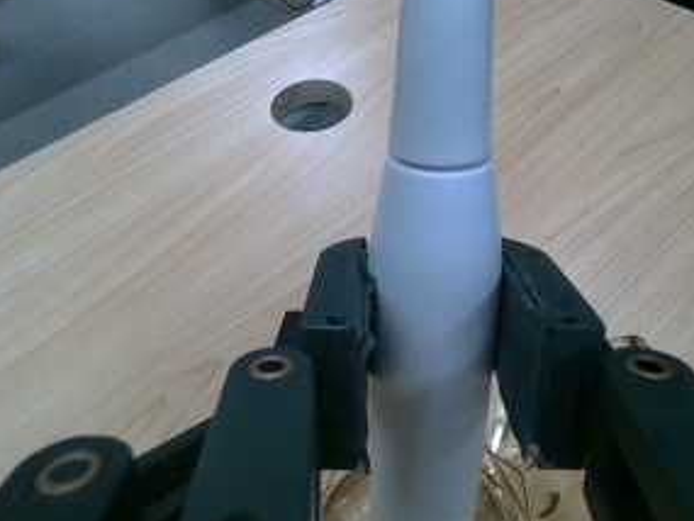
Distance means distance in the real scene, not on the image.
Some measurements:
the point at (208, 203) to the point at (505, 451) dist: 19 cm.
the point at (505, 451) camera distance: 16 cm.
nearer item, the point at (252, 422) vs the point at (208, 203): The point at (252, 422).
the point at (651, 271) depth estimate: 23 cm.
